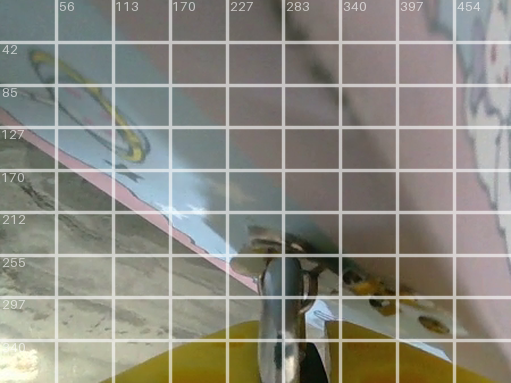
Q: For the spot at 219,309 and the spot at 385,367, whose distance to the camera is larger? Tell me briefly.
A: The more distant is the spot at 219,309.
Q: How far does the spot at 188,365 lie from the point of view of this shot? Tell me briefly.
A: The camera is 0.073 metres from the spot at 188,365.
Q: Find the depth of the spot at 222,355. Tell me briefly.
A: Looks like 0.076 metres.
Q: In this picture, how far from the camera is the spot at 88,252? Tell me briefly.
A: It's about 0.113 metres away.
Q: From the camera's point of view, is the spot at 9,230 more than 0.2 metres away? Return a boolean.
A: false
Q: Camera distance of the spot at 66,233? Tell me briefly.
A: That's 0.109 metres.
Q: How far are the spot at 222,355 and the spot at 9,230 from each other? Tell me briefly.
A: Estimated: 0.057 metres.
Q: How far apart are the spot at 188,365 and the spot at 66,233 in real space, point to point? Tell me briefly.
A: Around 0.052 metres, point to point.
